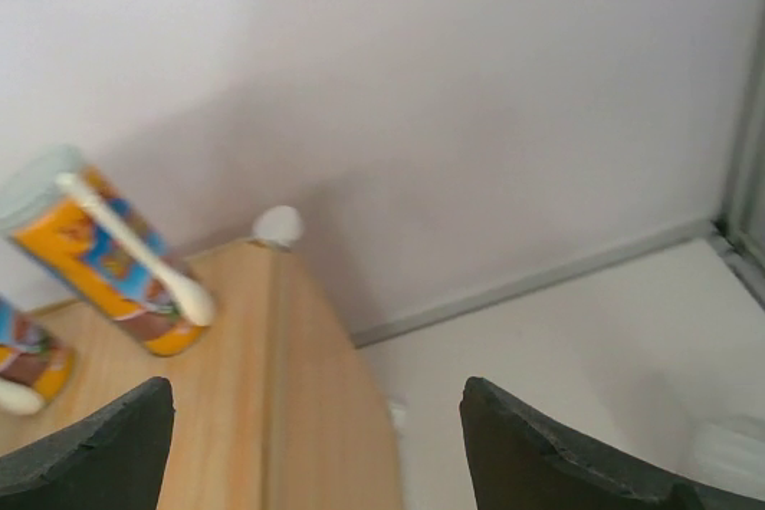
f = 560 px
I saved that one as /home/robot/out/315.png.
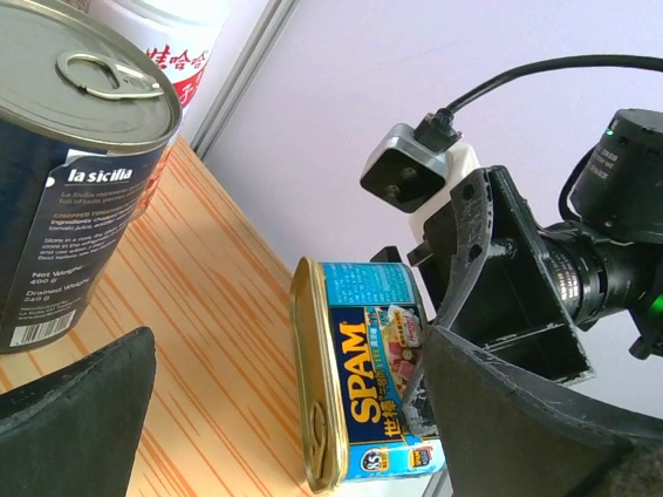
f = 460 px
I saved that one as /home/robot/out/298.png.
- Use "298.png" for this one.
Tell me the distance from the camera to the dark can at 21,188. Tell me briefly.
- It's roughly 12.2cm from the lens.
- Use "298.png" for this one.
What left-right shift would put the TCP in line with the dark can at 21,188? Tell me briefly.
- That's 7.1cm to the left.
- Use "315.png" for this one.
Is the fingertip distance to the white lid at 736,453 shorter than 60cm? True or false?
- true
